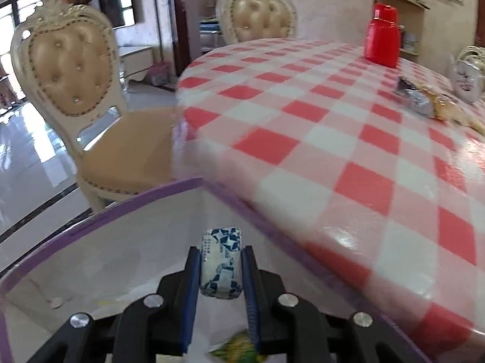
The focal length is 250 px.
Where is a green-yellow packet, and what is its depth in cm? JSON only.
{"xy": [239, 353], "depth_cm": 20.5}
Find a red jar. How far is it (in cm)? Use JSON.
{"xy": [381, 36], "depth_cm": 57.0}
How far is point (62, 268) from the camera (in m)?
0.195
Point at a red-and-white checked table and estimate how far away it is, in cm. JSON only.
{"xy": [342, 170], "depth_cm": 22.0}
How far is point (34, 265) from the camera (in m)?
0.168
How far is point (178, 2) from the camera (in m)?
2.007
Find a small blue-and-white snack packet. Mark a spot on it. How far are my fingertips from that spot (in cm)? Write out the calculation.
Where the fingertips would meet: at (221, 258), depth ≈ 13.1 cm
Small blue-and-white snack packet: at (222, 267), depth ≈ 11.6 cm
Ahead = object depth - fingertip depth = 11.6 - 13.1 = -1.5 cm
Right of the fingertips ≈ 0.0 cm
Down from the fingertips ≈ 0.1 cm
Distance = sqrt(ahead^2 + right^2 + down^2) = sqrt((-1.5)^2 + 0.0^2 + 0.1^2) = 1.5 cm
